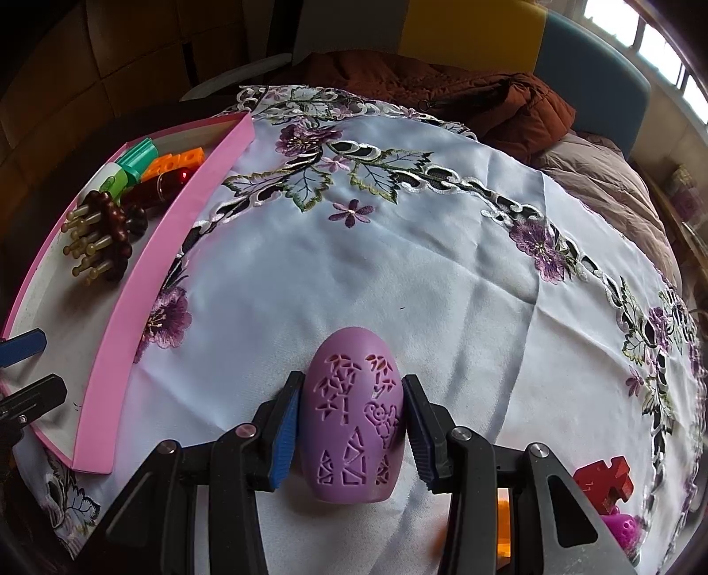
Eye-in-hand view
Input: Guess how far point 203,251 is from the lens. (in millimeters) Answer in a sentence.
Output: Seen from the camera, point 203,251 lies at a depth of 149 mm.
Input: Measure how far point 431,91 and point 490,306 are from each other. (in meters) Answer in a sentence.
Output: As the crow flies, point 431,91 to point 490,306 is 0.476 m.
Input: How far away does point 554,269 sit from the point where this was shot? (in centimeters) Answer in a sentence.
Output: From the viewpoint of this photo, point 554,269 is 16.5 cm away.
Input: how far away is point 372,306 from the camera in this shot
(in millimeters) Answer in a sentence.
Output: The camera sees point 372,306 at a depth of 141 mm.
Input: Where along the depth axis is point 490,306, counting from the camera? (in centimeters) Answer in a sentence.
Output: The estimated depth of point 490,306 from the camera is 14.7 cm.
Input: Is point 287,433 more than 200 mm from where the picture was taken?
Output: no
